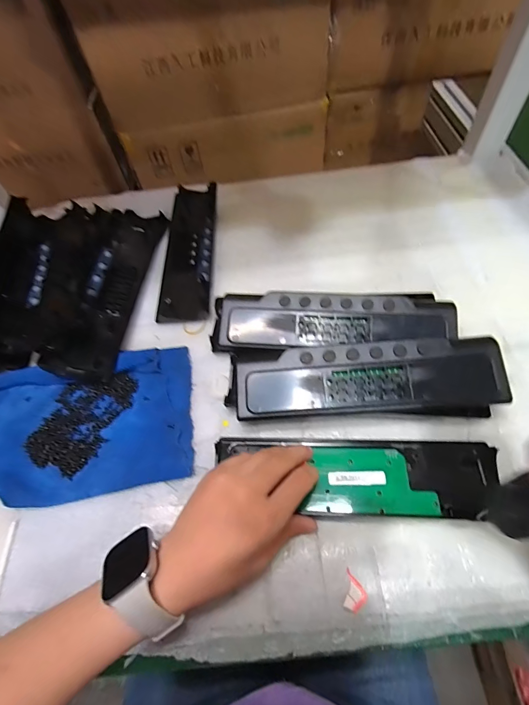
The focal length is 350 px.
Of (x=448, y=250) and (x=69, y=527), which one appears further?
(x=448, y=250)

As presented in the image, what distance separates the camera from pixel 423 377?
0.32m

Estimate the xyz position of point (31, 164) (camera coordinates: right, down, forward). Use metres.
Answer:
(-0.735, -0.593, 1.112)

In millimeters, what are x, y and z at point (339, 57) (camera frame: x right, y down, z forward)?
(179, -709, 845)

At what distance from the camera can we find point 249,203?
528mm

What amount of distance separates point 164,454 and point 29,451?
133 mm

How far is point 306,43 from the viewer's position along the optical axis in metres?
0.81

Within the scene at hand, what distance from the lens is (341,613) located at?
0.895 ft

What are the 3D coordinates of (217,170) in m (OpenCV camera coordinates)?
(-0.135, -0.527, 1.022)

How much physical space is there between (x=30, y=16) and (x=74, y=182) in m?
0.44

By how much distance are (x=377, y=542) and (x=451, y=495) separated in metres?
0.07

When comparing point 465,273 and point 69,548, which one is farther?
point 465,273

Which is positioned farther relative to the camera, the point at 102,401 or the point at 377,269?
the point at 377,269

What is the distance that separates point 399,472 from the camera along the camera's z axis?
1.017ft

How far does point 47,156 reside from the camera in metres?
1.12

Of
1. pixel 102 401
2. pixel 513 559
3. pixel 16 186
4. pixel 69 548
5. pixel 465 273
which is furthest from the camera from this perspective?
pixel 16 186

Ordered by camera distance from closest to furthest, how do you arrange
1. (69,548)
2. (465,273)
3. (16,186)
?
(69,548)
(465,273)
(16,186)

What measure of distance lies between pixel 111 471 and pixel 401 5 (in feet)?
3.56

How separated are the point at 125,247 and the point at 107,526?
13.46 inches

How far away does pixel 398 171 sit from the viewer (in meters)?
0.54

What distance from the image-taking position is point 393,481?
307 mm

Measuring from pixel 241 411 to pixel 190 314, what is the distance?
0.15 meters

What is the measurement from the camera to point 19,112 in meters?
0.99
